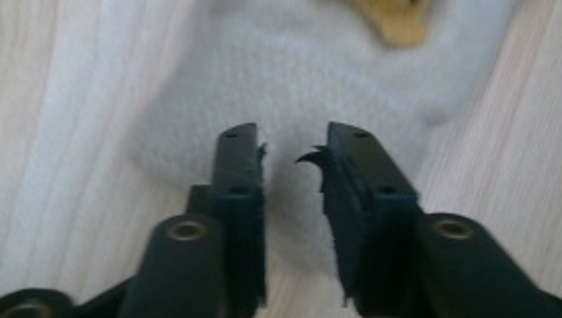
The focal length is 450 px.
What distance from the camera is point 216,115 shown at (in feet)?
0.405

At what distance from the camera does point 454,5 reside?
0.139 m

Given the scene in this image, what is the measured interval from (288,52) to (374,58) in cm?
2.6

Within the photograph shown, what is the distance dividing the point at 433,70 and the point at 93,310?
0.115 meters

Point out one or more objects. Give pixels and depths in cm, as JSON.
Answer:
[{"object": "glove", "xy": [320, 56], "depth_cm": 13.0}]

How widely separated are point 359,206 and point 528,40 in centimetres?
13.1

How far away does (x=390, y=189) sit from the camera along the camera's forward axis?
81 millimetres

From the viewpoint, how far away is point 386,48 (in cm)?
13.3

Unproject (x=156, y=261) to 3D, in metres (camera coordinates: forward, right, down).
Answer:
(0.067, -0.019, 0.016)

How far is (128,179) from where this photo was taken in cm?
15.4

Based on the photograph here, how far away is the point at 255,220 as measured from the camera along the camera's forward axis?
8.0cm

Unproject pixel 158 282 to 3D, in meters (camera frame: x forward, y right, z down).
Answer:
(0.063, -0.018, 0.018)

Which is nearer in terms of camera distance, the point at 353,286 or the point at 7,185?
the point at 353,286

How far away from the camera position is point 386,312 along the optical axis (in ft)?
0.284

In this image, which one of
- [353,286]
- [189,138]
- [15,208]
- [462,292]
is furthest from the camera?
[15,208]

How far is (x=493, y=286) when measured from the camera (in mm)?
63

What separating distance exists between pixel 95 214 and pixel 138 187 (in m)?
0.017

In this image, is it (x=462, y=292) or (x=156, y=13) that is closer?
(x=462, y=292)
